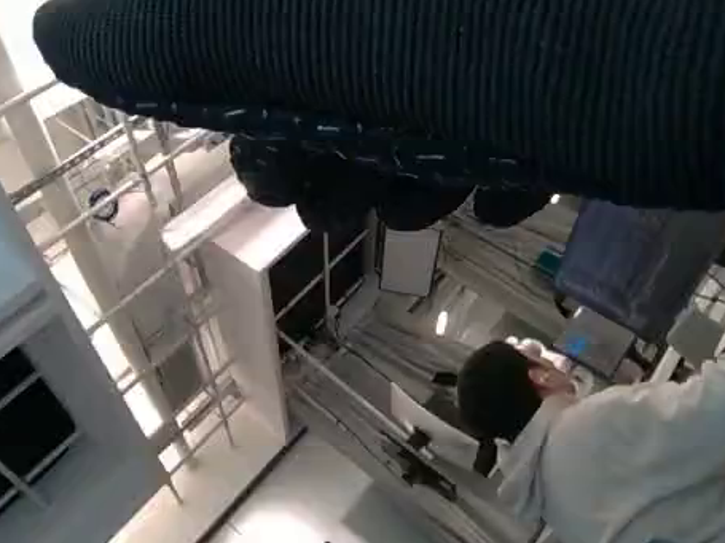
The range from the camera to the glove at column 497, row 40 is 68 mm.
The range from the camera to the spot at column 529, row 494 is 1185 mm.
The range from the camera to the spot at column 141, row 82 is 88 mm.
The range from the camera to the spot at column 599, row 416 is 1075 mm.
